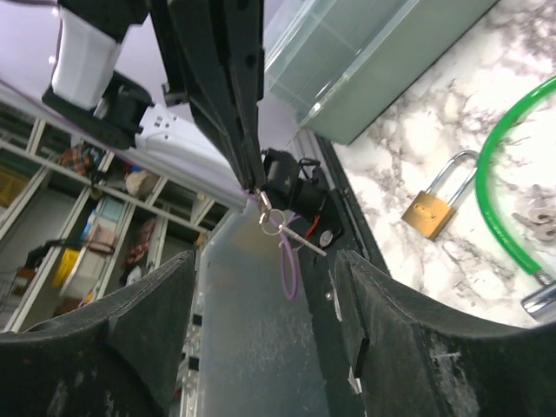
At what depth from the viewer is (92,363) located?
0.064 meters

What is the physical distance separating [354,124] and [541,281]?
0.397 m

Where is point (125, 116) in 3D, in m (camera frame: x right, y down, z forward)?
(-0.222, -0.134, 0.483)

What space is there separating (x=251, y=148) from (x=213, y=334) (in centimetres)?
67.2

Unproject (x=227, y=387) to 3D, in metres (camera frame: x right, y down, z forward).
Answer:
(-0.104, 0.342, 0.654)

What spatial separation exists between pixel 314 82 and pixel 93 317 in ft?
1.762

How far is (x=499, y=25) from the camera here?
0.460 m

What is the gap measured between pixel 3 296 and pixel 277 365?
2036 mm

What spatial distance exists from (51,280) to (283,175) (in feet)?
6.740

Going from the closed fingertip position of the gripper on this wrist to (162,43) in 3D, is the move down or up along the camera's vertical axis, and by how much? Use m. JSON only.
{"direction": "up", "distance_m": 0.126}

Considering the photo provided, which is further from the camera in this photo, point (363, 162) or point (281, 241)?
point (281, 241)

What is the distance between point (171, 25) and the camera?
0.202 metres

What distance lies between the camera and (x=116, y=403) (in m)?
0.074

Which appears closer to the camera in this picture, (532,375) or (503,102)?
(532,375)

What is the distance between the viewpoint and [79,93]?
0.420 m

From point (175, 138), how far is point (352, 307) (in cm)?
45.6

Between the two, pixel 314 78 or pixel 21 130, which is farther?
pixel 21 130

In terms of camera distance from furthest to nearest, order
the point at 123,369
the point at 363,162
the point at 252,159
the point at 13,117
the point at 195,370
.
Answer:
the point at 13,117 → the point at 195,370 → the point at 363,162 → the point at 252,159 → the point at 123,369

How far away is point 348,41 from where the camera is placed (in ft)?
1.652

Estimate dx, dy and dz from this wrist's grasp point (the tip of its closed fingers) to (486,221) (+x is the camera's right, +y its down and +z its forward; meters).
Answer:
(0.215, -0.009, 0.194)

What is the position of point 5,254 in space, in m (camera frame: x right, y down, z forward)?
(-1.672, 0.263, 2.044)

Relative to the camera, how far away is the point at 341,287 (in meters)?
0.130

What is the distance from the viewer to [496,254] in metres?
0.341

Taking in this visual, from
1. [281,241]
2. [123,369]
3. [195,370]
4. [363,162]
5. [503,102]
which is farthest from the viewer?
[195,370]

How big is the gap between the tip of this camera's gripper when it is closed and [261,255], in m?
0.612

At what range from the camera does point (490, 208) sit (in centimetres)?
34.7

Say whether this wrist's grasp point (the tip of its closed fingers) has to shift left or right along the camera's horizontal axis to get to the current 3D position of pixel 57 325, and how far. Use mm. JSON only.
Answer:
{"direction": "left", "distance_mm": 39}
